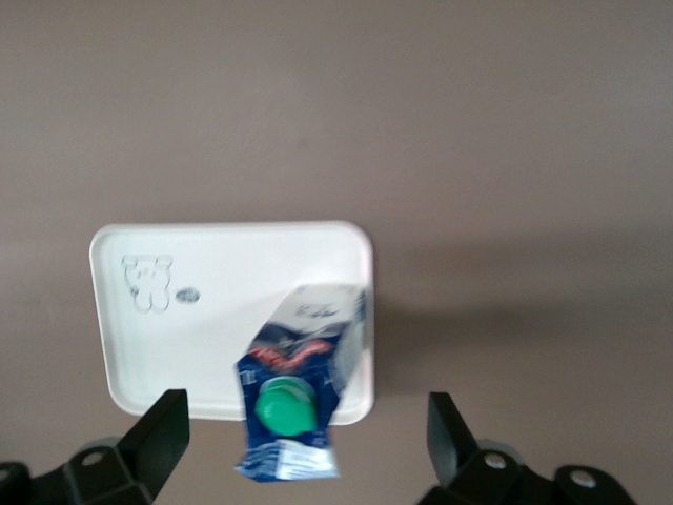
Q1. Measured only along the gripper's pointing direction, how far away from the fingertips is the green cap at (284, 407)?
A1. About 5.9 centimetres.

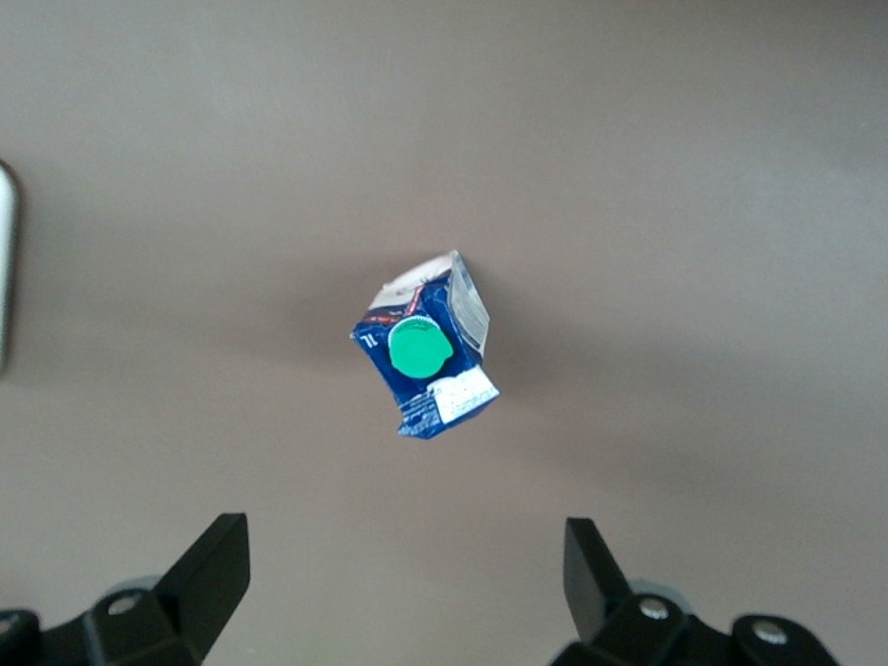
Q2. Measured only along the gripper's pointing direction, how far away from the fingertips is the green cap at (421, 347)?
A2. About 13.3 centimetres.

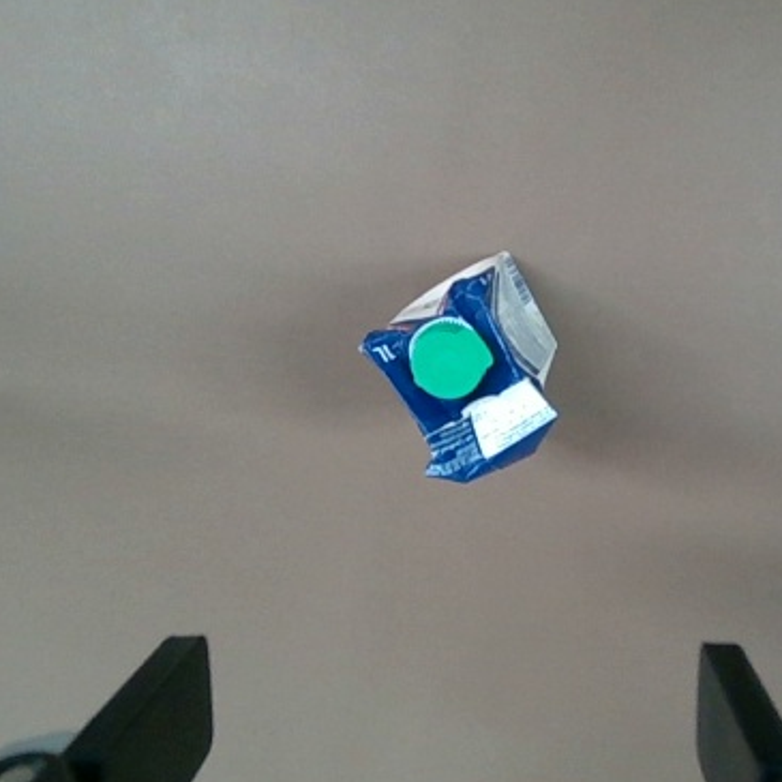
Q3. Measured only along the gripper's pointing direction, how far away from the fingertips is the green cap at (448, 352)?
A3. About 18.6 centimetres.

